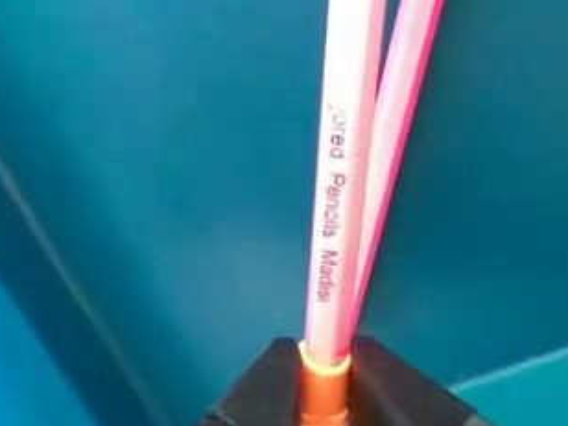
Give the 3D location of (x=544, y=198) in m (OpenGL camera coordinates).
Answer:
(0.054, 0.003, -0.126)

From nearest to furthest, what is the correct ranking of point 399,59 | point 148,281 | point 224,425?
point 224,425 < point 399,59 < point 148,281

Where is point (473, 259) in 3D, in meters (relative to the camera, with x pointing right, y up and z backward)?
(0.042, -0.010, -0.132)

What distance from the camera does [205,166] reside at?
0.139 metres

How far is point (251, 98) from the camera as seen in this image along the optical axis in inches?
5.21

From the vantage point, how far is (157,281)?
14.9 cm

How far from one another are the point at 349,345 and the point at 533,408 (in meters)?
0.062

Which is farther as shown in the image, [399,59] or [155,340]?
[155,340]

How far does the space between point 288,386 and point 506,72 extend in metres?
0.078

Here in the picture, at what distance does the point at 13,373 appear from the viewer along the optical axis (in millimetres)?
135

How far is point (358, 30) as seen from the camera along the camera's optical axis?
89mm

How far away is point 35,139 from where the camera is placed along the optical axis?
0.477 feet

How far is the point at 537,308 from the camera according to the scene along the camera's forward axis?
13.2 cm

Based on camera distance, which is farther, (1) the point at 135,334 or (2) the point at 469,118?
(1) the point at 135,334

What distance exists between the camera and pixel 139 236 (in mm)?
147

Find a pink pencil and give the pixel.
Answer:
(349, 146)

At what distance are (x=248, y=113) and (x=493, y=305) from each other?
0.070 meters

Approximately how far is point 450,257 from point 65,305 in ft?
0.318
